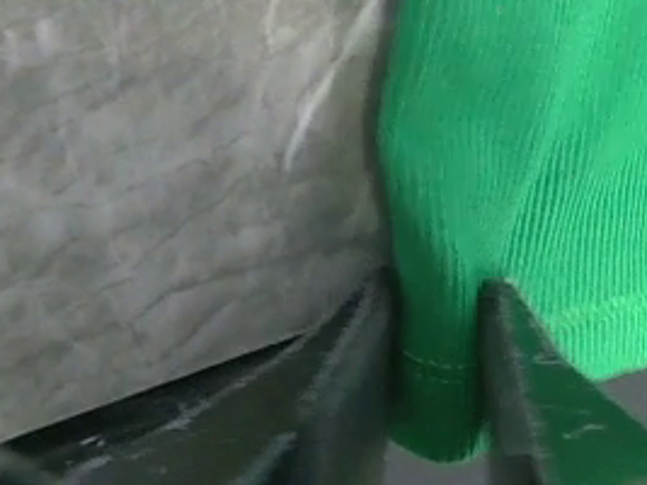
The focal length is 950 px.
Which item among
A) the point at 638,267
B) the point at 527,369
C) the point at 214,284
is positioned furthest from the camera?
the point at 638,267

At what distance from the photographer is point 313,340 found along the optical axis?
118 mm

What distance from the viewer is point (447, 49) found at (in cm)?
12.6

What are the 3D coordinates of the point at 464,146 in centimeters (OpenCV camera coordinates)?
(2.0, -1.4, 13.3)

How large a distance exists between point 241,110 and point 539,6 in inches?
1.72

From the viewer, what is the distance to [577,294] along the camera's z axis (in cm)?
15.9

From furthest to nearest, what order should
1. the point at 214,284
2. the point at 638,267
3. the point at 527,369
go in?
the point at 638,267, the point at 214,284, the point at 527,369

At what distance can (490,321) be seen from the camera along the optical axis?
0.134 metres

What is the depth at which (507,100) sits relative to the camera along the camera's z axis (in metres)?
0.133

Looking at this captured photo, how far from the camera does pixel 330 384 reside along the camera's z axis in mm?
115

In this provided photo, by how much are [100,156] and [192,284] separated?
2.4 centimetres

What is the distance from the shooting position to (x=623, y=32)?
0.468ft

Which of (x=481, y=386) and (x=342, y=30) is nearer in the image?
(x=342, y=30)

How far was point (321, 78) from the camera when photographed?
0.415 feet

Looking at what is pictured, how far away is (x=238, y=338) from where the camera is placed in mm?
142

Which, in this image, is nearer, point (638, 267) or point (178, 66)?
point (178, 66)

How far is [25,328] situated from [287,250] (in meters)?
0.036

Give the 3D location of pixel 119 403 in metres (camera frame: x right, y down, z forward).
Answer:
(-0.027, 0.022, 0.136)

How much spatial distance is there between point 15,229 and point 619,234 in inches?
3.82

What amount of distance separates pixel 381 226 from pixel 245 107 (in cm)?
3.3

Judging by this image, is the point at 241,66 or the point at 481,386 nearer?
the point at 241,66

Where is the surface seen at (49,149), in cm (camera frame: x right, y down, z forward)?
(-3.1, -1.1, 11.3)
